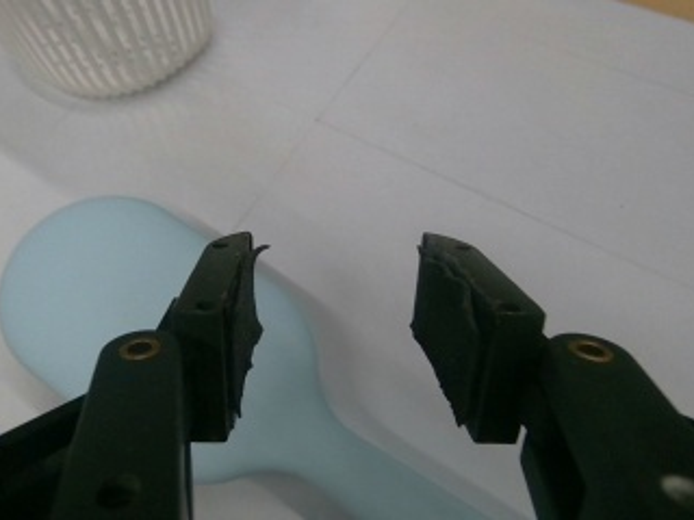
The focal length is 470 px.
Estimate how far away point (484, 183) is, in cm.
21.3
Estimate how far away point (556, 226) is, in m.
0.202
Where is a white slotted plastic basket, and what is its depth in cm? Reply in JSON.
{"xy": [98, 48], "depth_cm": 21.6}
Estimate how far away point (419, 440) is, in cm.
17.2
